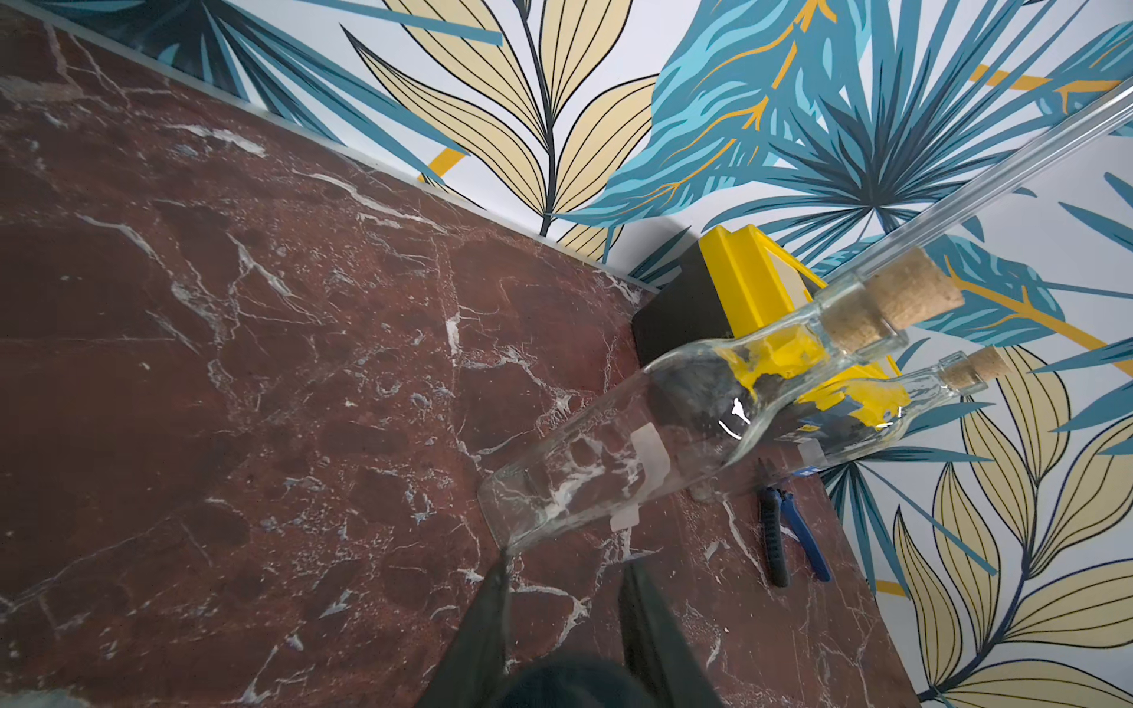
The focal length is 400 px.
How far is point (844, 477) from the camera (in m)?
0.683
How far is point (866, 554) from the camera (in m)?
0.638
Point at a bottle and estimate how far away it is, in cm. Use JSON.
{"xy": [682, 419], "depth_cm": 17.4}
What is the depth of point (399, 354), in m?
0.309
